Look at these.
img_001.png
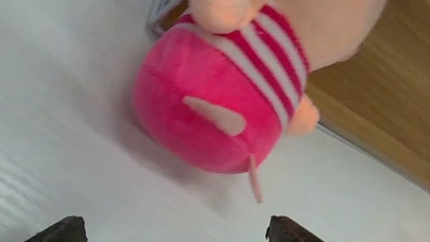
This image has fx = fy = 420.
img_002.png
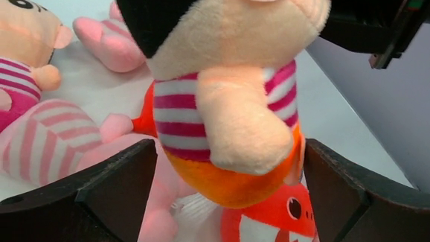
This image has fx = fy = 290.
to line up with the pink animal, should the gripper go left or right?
left
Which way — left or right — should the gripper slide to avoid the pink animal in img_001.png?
left
